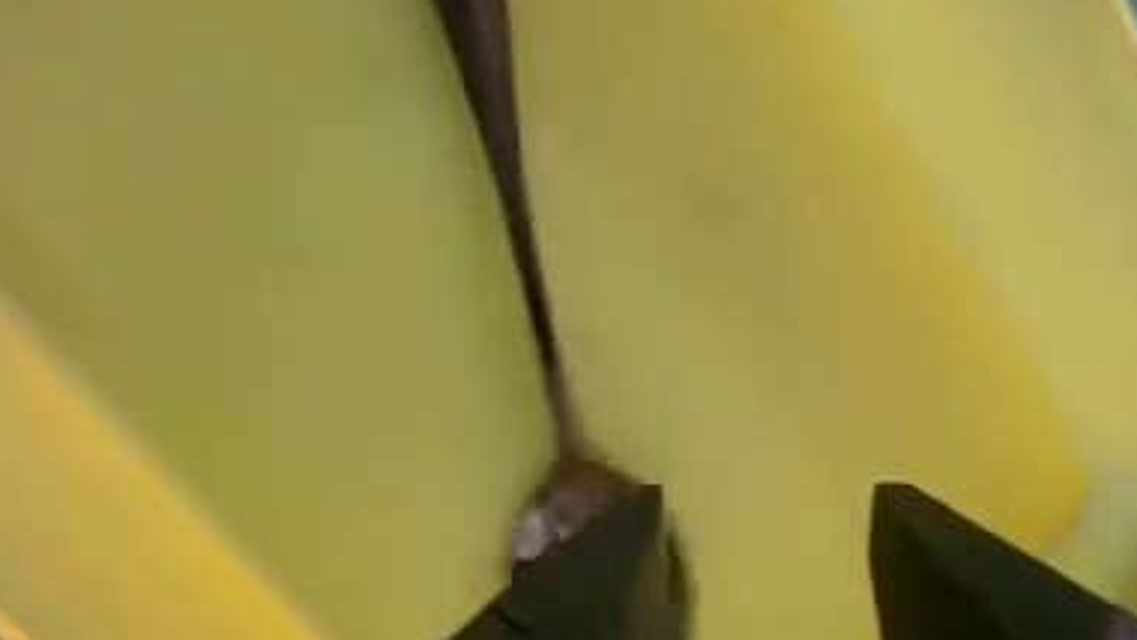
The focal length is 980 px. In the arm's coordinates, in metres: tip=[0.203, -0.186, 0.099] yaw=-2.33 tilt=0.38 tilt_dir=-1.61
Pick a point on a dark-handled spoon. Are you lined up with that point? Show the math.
Dark-handled spoon: at (507, 168)
Going straight down, the gripper lands at: (611, 409)
Gap right in the image ≈ -0.021 m
Gap up in the image ≈ 0.049 m
Image right, in the arm's axes = (cos(yaw), sin(yaw)) = (cos(-2.33), sin(-2.33)) = (-0.688, -0.725)
Image up, in the arm's axes = (-sin(yaw), cos(yaw)) = (0.725, -0.688)
Move = gap right × image right + gap up × image up = -0.021 × (-0.688, -0.725) + 0.049 × (0.725, -0.688) = (0.050, -0.018) m
Goal = tip + move = (0.203, -0.186) + (0.050, -0.018) = (0.253, -0.204) m
Length of the move = √(0.050² + (-0.018)²) = 0.053 m
Lined up (within 0.02 m)? 0.053 ≥ 0.02, so no
